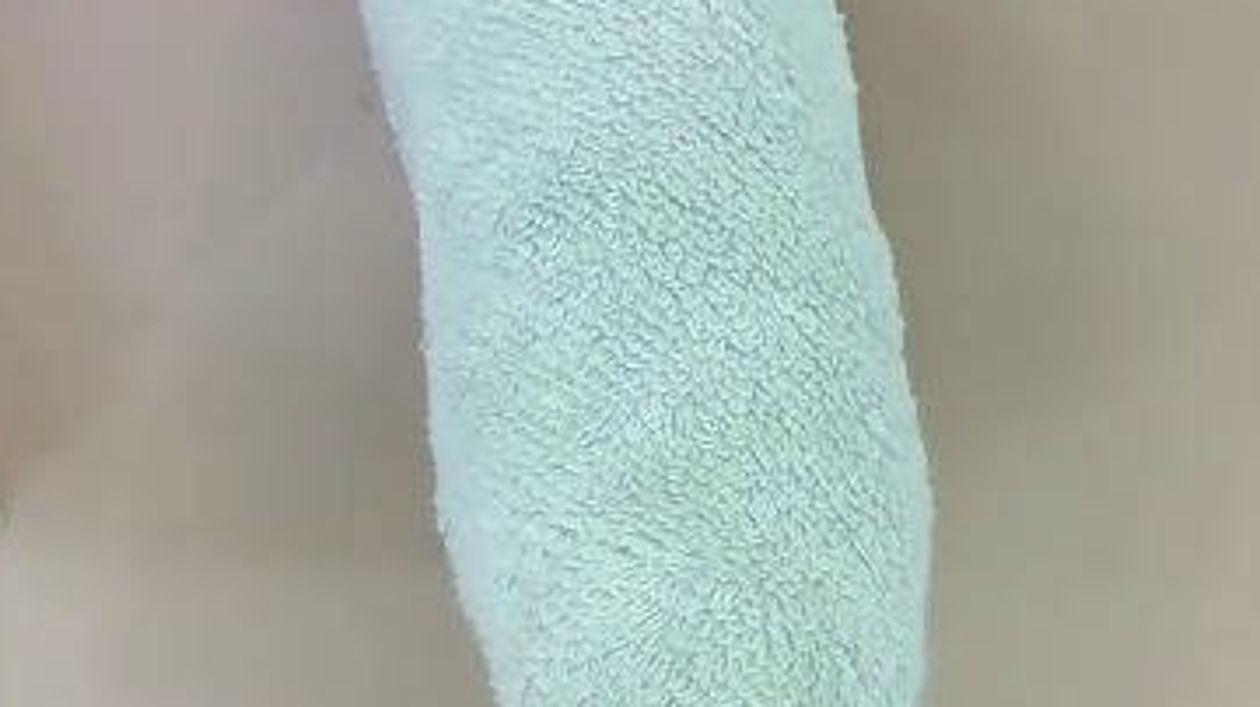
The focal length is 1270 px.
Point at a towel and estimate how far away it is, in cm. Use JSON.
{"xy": [677, 453], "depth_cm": 11.9}
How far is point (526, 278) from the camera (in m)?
0.128
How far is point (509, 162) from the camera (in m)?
0.133
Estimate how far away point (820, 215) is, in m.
0.134
